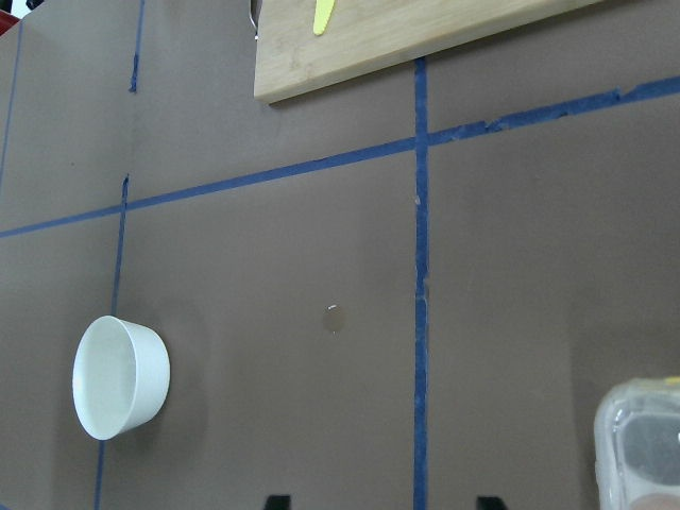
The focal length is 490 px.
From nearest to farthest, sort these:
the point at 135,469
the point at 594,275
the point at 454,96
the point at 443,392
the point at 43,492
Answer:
the point at 594,275
the point at 443,392
the point at 454,96
the point at 135,469
the point at 43,492

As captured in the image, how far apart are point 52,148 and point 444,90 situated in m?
0.613

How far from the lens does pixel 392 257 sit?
0.362m

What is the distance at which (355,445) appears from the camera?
359 millimetres

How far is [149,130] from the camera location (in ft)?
1.880

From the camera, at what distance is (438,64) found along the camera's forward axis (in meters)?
0.360

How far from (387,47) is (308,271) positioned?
0.607 feet

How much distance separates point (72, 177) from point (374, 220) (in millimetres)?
494

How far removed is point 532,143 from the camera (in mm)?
313

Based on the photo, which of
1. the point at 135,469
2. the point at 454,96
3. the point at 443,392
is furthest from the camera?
the point at 135,469

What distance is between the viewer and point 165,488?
473 mm

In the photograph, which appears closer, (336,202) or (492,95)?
(492,95)

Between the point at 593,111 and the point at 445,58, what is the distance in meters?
0.113

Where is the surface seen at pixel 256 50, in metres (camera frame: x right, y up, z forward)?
(-0.083, 0.199, 0.481)

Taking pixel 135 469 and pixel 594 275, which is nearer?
pixel 594 275

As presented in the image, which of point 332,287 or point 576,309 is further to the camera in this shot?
point 332,287

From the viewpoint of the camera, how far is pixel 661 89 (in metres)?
0.275

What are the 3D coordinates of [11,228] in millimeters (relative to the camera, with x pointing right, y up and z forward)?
(-516, 38, 765)

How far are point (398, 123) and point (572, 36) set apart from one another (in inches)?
4.97

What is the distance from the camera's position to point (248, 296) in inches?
17.46

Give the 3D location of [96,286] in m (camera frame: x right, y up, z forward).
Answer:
(-0.297, -0.040, 0.595)

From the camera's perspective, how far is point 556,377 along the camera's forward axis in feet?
0.943

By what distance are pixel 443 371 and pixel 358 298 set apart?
0.278 feet
